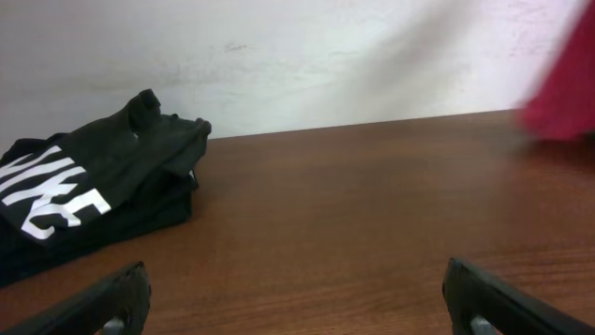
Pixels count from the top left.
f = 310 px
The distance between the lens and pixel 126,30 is 51 centimetres.
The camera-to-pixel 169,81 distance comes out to 56 centimetres.
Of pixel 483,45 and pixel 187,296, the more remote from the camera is pixel 483,45.
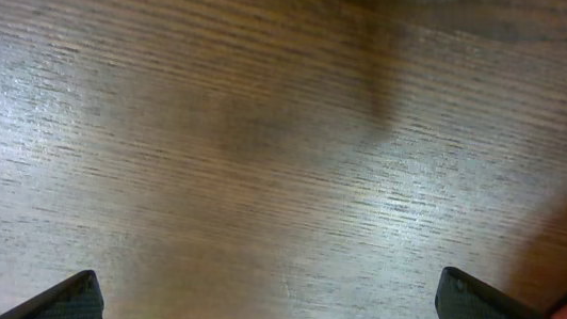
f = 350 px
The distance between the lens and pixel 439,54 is 9 centimetres.
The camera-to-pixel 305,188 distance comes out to 12 centimetres.
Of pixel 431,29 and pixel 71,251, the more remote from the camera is pixel 71,251.
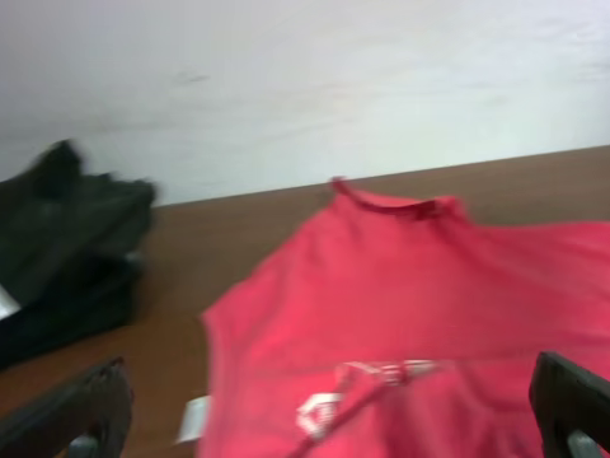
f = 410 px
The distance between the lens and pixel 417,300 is 37 centimetres.
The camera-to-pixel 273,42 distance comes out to 53 centimetres.
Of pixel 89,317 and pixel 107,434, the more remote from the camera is pixel 89,317.
